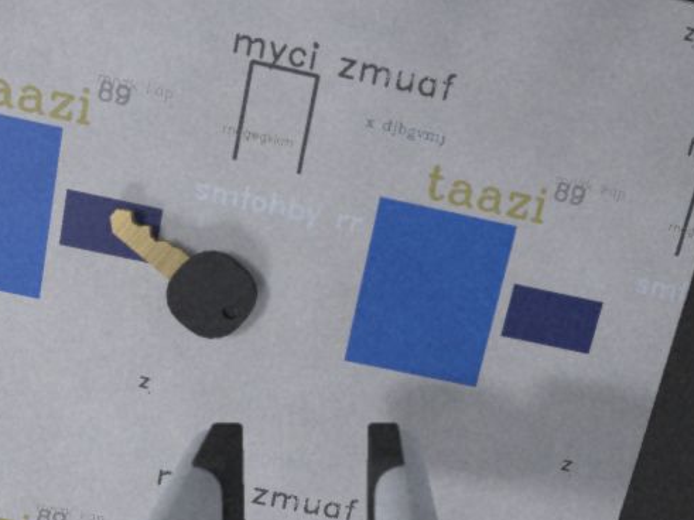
Operator: If I'm looking through this camera, how far away is the box at [368, 199]?
Robot: ~16.1cm
Operator: What's the spatial distance between the box at [368, 199] and the key at [192, 280]?
Robot: ~5.0cm
Operator: Find the real distance, not the image one, between the spot at pixel [482, 72] and the spot at pixel [54, 41].
Robot: ~10.7cm
Operator: How far is the spot at pixel [54, 41] from where the picture was taken?
Robot: ~15.6cm
Operator: From the spot at pixel [684, 134], how far is the spot at pixel [173, 211]?
Robot: ~13.5cm
